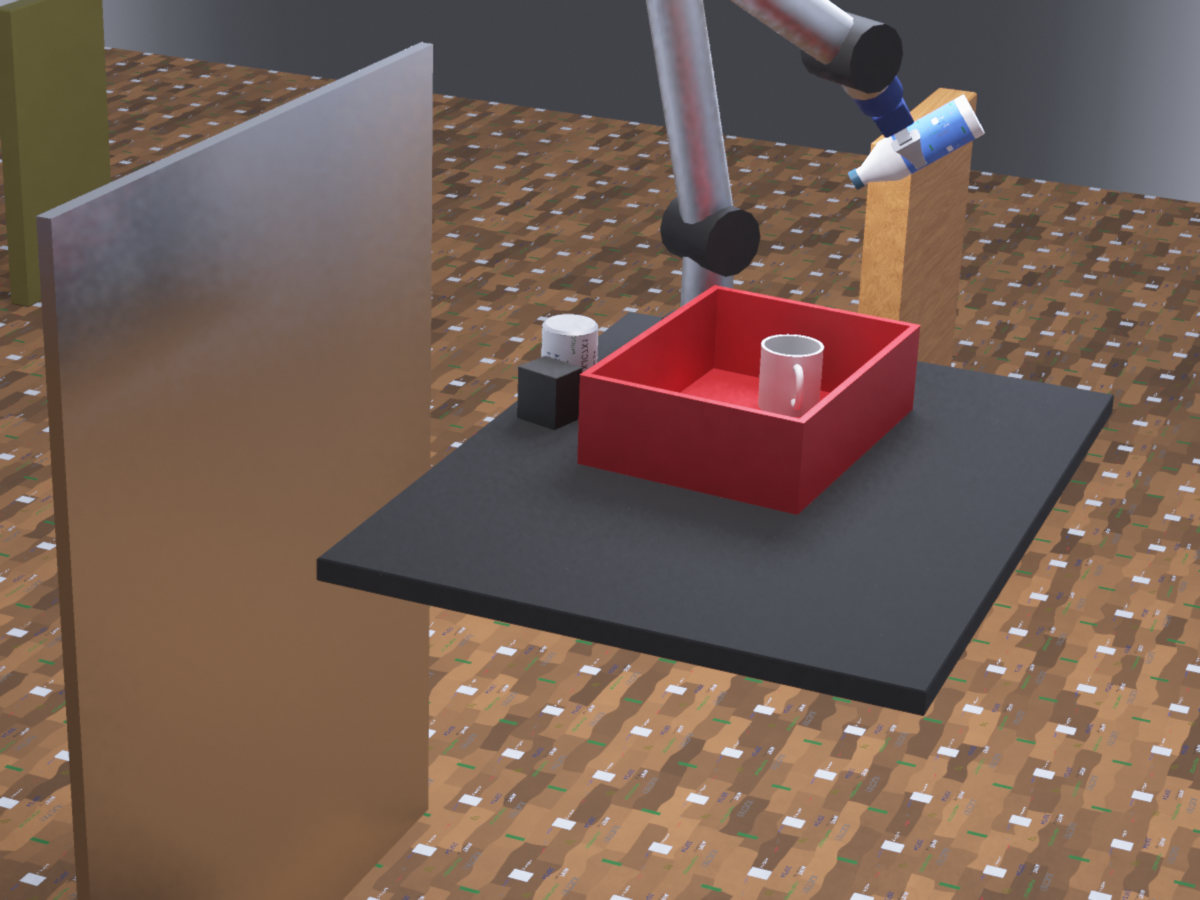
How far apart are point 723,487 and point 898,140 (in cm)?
76.9

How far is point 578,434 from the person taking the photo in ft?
9.96

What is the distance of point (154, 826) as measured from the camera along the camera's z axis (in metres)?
3.22

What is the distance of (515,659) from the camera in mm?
4579

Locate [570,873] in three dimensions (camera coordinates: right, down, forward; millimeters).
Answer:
(-48, 682, 3909)

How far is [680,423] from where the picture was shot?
9.718 feet

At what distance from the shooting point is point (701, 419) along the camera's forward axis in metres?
2.95

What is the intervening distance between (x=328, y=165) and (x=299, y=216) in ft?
0.32

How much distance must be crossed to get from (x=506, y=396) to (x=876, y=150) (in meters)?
2.35

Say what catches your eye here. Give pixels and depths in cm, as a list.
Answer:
- bottle [933, 139]: 354.4 cm
- box [548, 392]: 313.7 cm

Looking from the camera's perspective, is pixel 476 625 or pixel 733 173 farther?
pixel 733 173

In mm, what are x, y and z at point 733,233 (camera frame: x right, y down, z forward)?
(185, -300, 3358)

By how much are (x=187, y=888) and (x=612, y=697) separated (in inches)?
50.23

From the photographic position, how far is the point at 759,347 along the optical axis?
130.89 inches

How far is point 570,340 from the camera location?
3176 mm

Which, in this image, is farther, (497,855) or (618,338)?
(497,855)

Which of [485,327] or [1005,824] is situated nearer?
[1005,824]

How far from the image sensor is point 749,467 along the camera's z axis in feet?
9.64
